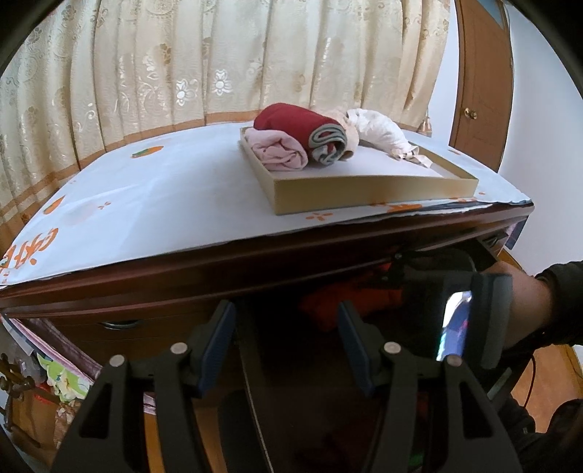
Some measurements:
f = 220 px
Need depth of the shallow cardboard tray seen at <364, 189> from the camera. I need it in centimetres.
17.7 cm.

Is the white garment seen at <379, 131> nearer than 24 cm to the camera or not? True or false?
False.

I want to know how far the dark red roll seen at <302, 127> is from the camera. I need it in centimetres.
23.8 cm.

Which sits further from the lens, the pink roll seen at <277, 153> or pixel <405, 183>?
The pink roll seen at <277, 153>.

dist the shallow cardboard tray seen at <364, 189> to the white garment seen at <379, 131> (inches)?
9.2 in.

